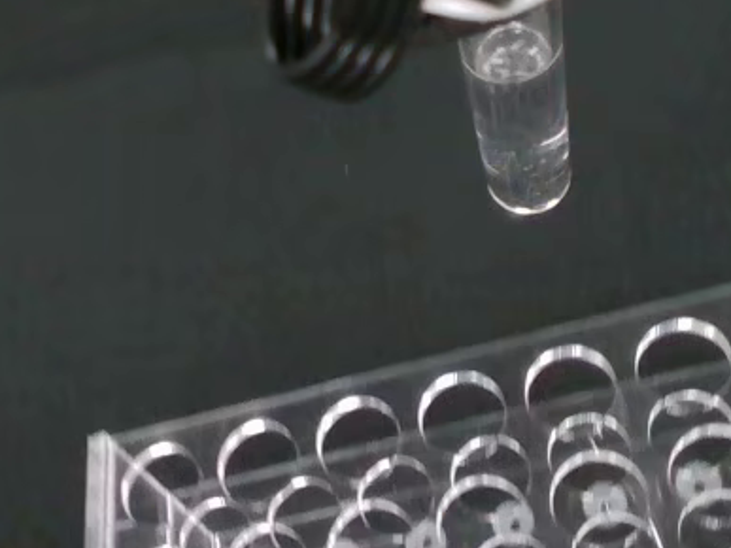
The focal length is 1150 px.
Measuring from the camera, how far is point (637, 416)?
1.051 ft

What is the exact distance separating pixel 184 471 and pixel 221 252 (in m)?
0.092

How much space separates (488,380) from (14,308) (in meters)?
0.172

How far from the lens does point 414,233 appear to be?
373 mm

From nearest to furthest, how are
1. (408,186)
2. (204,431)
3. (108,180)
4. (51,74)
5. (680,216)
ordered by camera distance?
(204,431), (680,216), (408,186), (108,180), (51,74)

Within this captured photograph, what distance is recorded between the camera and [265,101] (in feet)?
1.383

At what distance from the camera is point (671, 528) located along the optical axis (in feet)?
0.996

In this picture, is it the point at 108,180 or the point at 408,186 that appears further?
the point at 108,180

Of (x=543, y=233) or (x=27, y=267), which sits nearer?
(x=543, y=233)

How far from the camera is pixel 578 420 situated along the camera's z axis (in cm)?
32.4

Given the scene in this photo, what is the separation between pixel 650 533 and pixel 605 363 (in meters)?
0.049

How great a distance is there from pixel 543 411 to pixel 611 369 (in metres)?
0.022

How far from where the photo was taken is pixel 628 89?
15.00 inches

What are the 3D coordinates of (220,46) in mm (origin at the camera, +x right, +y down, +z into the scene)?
(-56, -89, 443)

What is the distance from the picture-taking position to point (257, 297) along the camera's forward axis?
37.6cm

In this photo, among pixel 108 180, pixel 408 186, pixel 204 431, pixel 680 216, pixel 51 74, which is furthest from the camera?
pixel 51 74

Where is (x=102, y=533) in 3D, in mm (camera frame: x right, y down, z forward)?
(-60, 59, 264)

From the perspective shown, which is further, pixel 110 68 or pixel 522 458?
pixel 110 68

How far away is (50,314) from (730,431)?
223 mm

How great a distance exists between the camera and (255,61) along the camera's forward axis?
0.434m

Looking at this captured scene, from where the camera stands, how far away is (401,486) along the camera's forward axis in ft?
1.070

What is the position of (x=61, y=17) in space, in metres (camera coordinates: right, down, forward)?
(-0.128, -0.108, 0.476)

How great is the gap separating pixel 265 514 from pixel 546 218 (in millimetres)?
126
